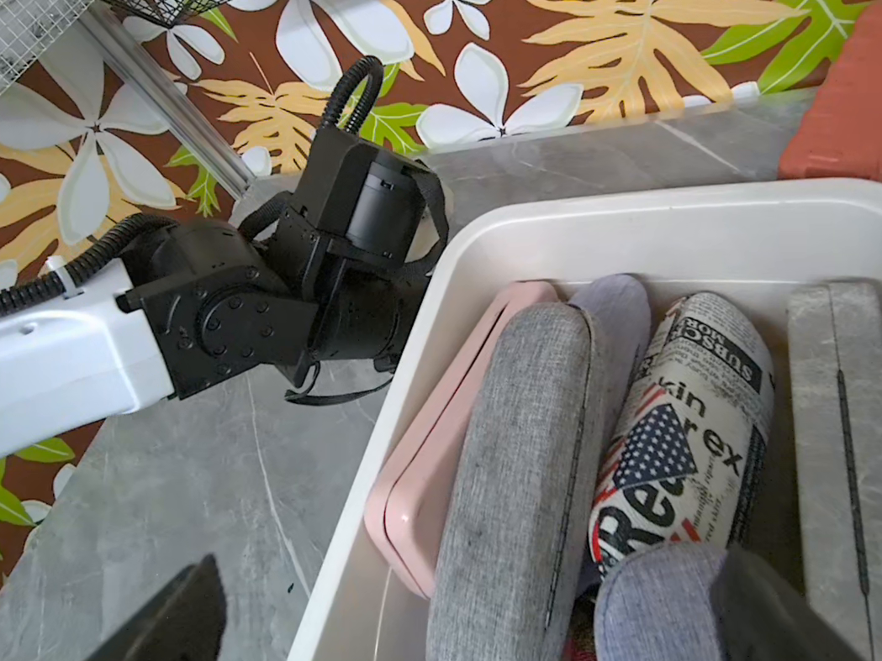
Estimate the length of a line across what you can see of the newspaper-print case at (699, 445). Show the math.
Real size: about 6.3 cm
Opposite edges: (618, 423), (759, 462)
Apparent size = sqrt((759 - 618)^2 + (462 - 423)^2) = 146 px
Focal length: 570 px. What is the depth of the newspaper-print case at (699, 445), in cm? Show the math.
Distance from the camera = focal length * real size / apparent size = 570 * 6.3 / 146 = 24.6 cm
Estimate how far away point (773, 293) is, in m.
0.287
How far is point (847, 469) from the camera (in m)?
0.205
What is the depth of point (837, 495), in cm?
20.2
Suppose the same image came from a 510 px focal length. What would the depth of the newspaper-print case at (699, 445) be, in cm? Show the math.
Distance from the camera = focal length * real size / apparent size = 510 * 6.3 / 146 = 22.0 cm
